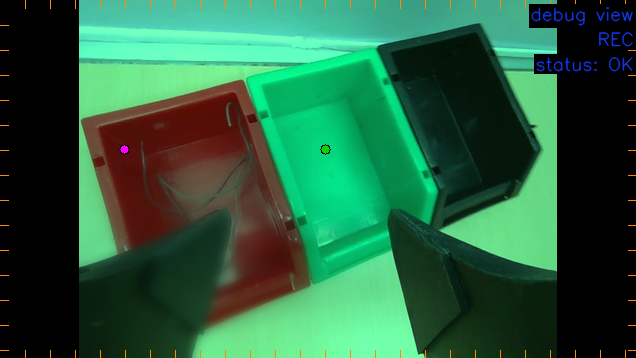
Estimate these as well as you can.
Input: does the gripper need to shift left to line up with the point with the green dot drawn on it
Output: Nope
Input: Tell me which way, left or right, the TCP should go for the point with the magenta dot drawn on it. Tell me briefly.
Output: Looks like left.
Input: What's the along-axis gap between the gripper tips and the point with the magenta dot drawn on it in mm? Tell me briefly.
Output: 91 millimetres.
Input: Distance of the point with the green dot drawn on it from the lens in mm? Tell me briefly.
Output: Roughly 312 millimetres.
